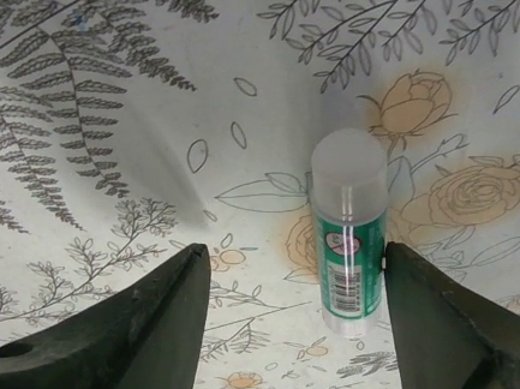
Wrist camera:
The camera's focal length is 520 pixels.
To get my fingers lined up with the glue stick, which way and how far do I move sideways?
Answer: 12 mm right
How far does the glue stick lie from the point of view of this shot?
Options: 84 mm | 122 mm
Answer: 122 mm
